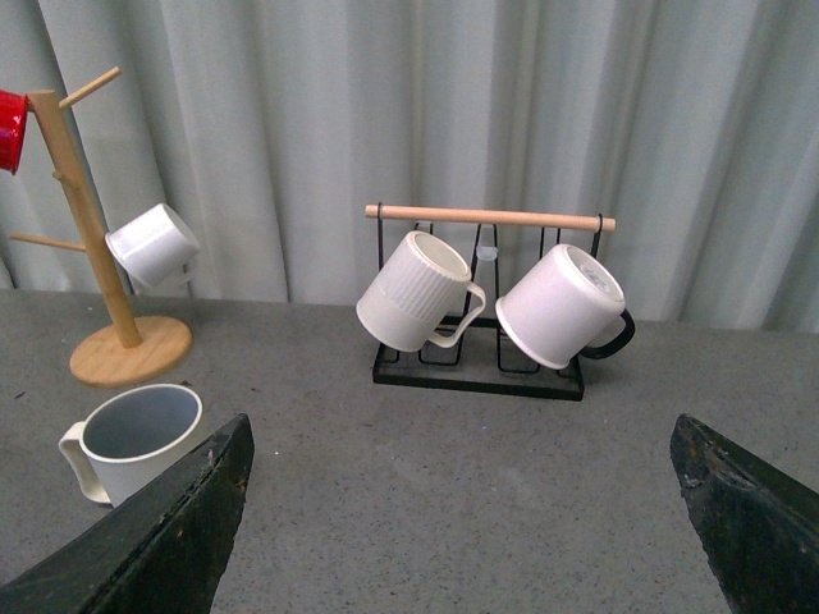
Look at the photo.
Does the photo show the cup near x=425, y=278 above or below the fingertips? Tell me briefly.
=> In the photo, the cup near x=425, y=278 is above the fingertips.
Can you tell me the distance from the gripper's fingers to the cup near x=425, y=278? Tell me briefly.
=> 0.37 metres in a straight line.
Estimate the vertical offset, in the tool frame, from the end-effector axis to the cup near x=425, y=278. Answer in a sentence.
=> The gripper should go 0.14 metres down.
